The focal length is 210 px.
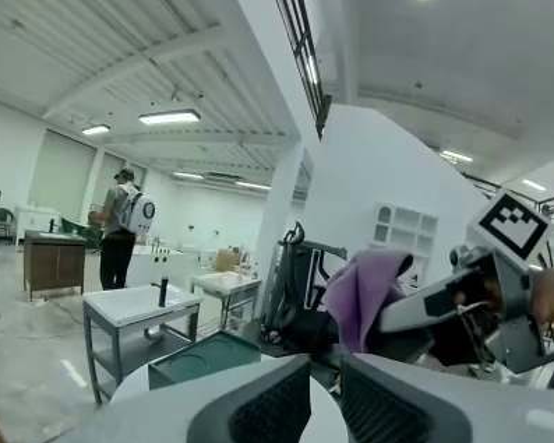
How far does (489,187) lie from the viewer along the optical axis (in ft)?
12.659

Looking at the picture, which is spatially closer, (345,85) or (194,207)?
(345,85)

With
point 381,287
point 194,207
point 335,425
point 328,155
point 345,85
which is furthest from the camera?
point 194,207

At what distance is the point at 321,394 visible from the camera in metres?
0.425

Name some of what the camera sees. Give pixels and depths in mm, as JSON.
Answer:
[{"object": "cloth", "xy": [362, 296], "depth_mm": 180}, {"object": "box", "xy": [200, 359], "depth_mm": 419}]

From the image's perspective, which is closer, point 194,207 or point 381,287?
point 381,287

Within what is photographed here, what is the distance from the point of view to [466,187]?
2.580 meters

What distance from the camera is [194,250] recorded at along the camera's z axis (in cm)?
577.0

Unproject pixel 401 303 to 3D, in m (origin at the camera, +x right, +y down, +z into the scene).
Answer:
(0.107, 0.071, 0.154)

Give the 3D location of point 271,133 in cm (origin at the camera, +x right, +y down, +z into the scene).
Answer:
(-12.2, -141.7, 341.6)

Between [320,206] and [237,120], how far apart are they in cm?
184.9

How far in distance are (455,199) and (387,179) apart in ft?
3.849

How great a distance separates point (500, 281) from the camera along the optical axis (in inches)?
4.09

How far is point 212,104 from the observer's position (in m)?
2.931

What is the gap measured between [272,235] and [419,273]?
217.1 cm

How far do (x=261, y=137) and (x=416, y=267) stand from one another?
3160 mm

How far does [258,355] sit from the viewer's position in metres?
0.482

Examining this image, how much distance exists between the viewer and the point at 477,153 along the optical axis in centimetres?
473.6
